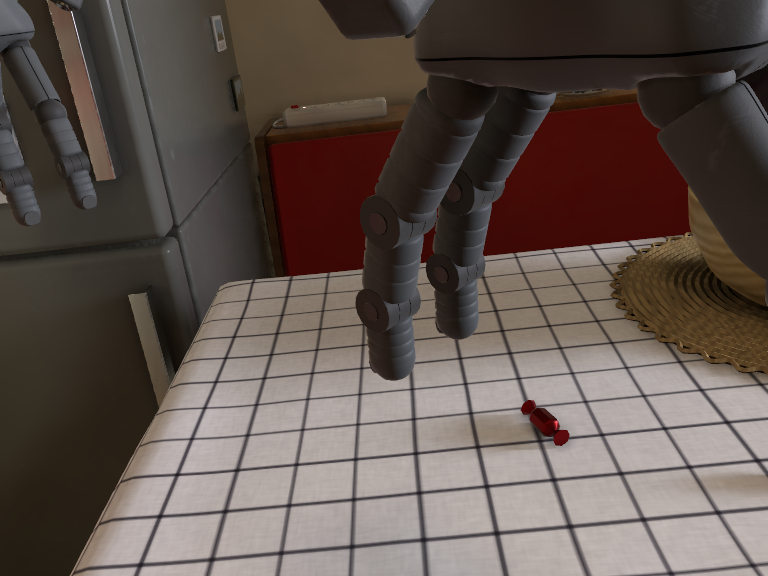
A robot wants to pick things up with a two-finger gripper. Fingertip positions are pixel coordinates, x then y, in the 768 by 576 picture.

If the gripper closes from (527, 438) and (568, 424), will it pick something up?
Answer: Yes

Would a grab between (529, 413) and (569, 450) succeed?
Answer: No

